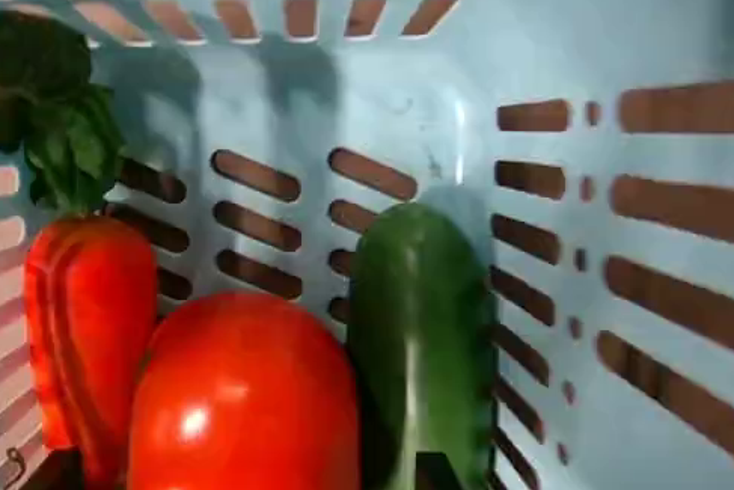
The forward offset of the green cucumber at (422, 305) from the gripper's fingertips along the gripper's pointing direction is 2.4 centimetres.
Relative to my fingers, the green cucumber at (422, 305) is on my right.
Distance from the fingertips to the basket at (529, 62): 11.9 centimetres.
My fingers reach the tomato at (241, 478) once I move 0.2 centimetres to the left, 0.0 centimetres down and 1.1 centimetres back.
